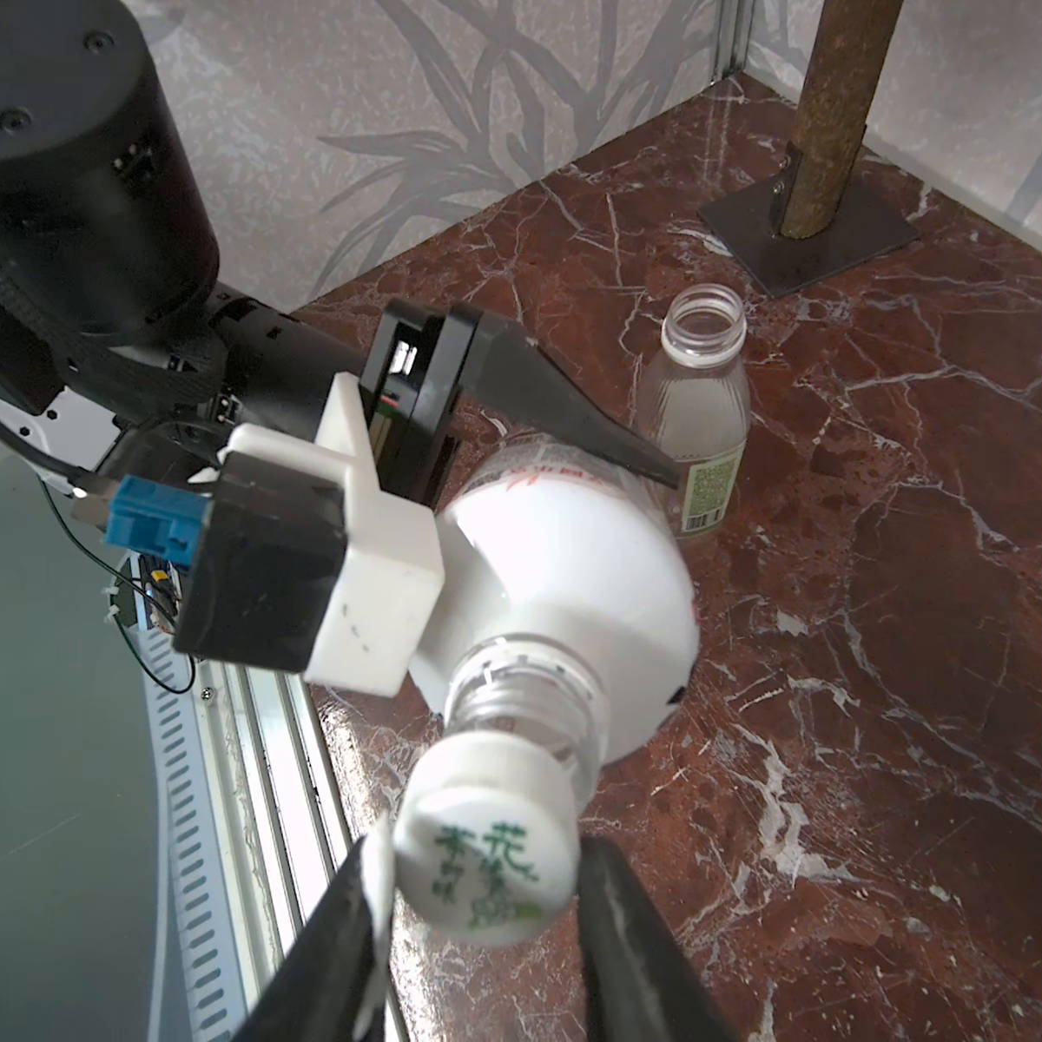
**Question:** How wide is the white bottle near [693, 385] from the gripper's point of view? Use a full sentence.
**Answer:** The real width of the white bottle near [693, 385] is roughly 6.0 centimetres.

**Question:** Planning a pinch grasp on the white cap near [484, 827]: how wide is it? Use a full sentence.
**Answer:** A grasp on the white cap near [484, 827] requires a jaw opening of about 2.6 centimetres.

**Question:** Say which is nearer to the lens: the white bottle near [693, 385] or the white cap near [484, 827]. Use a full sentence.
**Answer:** Of the white bottle near [693, 385] and the white cap near [484, 827], the camera is closer to the white cap.

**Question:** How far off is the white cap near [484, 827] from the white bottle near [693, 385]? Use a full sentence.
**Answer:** The segment joining the white bottle near [693, 385] and the white cap near [484, 827] has a length of 27.7 centimetres.

